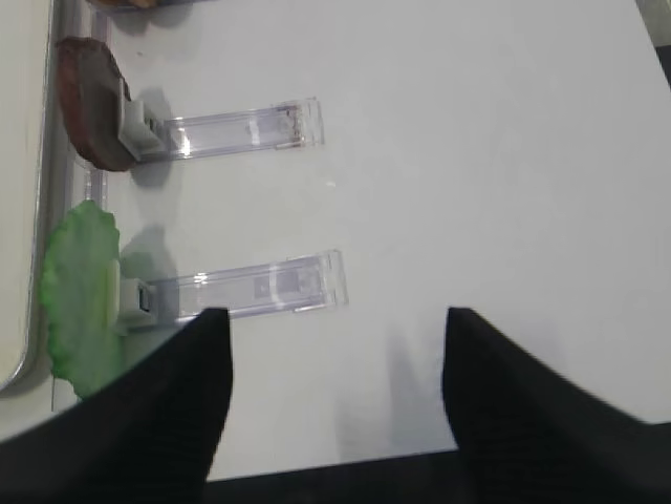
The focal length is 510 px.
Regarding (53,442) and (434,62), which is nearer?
(53,442)

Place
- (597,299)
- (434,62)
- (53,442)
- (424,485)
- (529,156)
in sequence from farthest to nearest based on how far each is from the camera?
(434,62) → (529,156) → (597,299) → (424,485) → (53,442)

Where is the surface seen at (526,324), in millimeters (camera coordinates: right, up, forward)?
(125, -59, 341)

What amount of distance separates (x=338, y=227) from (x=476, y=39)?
0.197 metres

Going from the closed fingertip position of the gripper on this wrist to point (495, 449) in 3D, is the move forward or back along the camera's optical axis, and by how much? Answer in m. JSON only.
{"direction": "back", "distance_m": 0.032}

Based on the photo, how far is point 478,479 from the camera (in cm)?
9.9

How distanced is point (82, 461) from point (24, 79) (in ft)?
1.449

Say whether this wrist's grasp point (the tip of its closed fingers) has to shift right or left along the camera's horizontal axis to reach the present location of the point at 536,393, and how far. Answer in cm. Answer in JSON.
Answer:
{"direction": "right", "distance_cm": 3.1}

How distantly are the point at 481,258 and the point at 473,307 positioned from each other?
3.5 cm

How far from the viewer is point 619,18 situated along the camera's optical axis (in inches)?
16.63

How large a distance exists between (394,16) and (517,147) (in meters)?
0.151

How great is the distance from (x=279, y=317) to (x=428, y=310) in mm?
100

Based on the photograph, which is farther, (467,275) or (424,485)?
(467,275)

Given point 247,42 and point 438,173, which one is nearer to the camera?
point 438,173

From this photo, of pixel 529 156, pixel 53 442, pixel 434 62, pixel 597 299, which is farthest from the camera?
pixel 434 62

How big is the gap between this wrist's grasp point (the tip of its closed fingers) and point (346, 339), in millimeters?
221

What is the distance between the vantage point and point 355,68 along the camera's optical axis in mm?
411

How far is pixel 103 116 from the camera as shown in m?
0.327

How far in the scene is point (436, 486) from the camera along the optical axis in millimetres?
309

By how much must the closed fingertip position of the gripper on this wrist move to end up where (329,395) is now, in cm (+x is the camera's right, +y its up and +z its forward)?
(-0.5, -7.7, 20.4)

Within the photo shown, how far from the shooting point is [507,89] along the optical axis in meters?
0.402

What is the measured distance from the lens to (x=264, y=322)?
34.3cm

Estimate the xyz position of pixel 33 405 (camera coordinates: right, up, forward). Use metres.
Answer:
(-0.193, -0.108, 0.326)

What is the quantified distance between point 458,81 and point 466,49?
0.101ft

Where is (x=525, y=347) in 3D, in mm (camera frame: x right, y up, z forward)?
(123, -73, 337)

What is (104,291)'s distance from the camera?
303mm

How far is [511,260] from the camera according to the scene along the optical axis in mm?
356
